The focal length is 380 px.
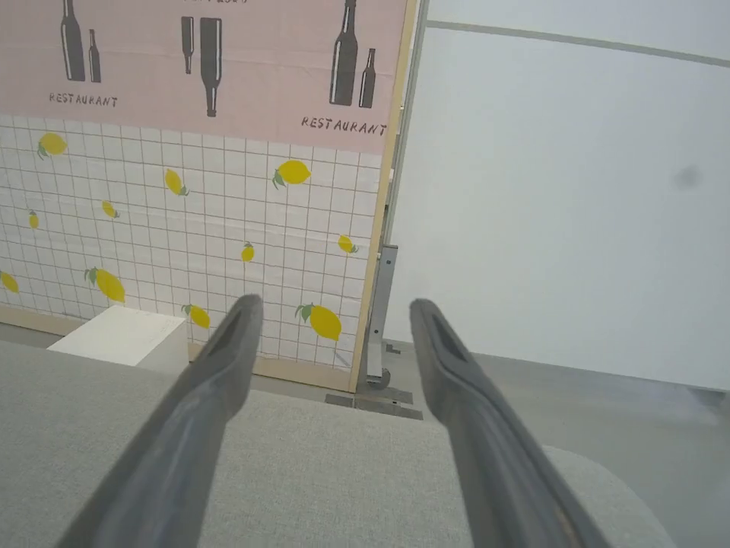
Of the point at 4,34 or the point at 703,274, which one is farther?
the point at 703,274

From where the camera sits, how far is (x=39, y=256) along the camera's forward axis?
0.93 m

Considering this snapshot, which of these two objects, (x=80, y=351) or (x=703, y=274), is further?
(x=703, y=274)

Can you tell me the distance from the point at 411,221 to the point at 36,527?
0.93 meters

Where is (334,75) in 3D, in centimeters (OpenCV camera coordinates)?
(-5.9, -39.0, 73.2)

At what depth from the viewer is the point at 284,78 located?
0.74m

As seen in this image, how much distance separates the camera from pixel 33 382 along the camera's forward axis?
388 mm

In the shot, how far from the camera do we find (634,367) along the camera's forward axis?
1.15 m

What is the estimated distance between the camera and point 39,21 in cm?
71.0

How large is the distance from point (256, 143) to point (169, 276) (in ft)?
1.37

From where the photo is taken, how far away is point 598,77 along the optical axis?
2.911 feet

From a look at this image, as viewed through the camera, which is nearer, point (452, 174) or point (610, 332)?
point (452, 174)

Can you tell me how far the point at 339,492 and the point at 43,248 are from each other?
1.06 metres

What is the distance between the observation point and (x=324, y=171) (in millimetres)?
800

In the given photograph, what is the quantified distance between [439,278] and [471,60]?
545 mm

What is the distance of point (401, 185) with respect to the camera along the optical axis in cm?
99.6

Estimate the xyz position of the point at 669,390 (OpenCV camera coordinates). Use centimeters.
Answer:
(94.5, 36.1, 124.6)

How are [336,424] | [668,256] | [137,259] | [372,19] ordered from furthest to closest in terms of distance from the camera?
[668,256] > [137,259] > [372,19] > [336,424]

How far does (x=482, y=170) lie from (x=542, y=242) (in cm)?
25.2

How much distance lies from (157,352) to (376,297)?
0.58 meters

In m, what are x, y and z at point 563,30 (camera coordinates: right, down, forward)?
(0.438, -0.538, 0.859)

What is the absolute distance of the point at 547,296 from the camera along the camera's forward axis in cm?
108.8

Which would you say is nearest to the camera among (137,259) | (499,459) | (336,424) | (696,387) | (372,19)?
(499,459)
